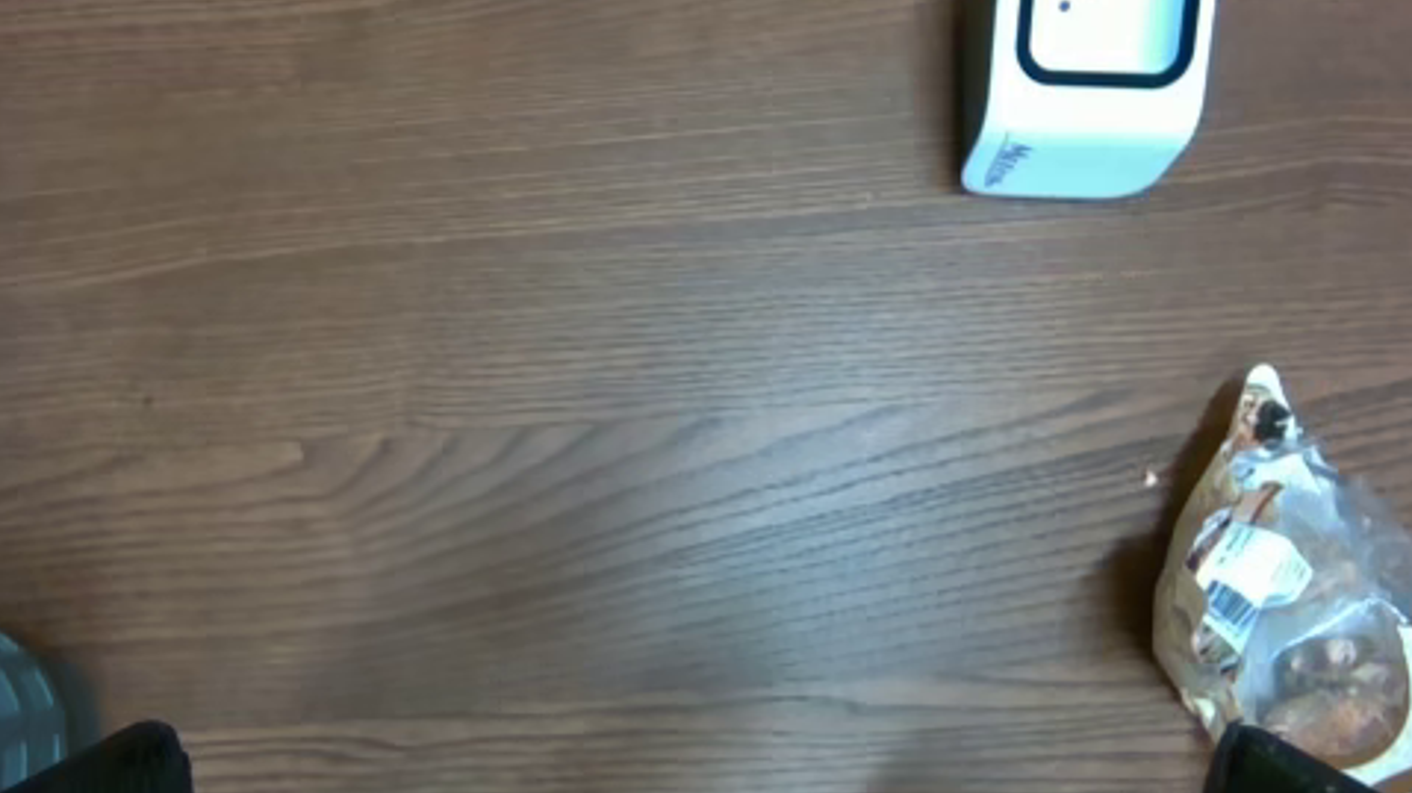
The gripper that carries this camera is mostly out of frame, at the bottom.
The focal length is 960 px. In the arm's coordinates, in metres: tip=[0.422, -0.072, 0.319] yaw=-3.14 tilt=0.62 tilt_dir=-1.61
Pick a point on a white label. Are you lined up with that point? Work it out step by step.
White label: pixel (1251, 576)
Spot straight below the gripper: (655, 646)
Offset right in the image ~ 0.239 m
Offset up in the image ~ 0.031 m
Image right, in the arm's axes = (cos(yaw), sin(yaw)) = (cos(-3.14), sin(-3.14)) = (-1.000, -0.002)
Image up, in the arm's axes = (-sin(yaw), cos(yaw)) = (0.002, -1.000)
Move = offset right * image right + offset up * image up = 0.239 * (-1.000, -0.002) + 0.031 * (0.002, -1.000) = (-0.239, -0.031) m
Target = tip + move = (0.422, -0.072) + (-0.239, -0.031) = (0.183, -0.103) m
Length of the move = sqrt((-0.239)**2 + (-0.031)**2) = 0.241 m
Lined up (within 0.02 m)? 0.241 >= 0.02, so no
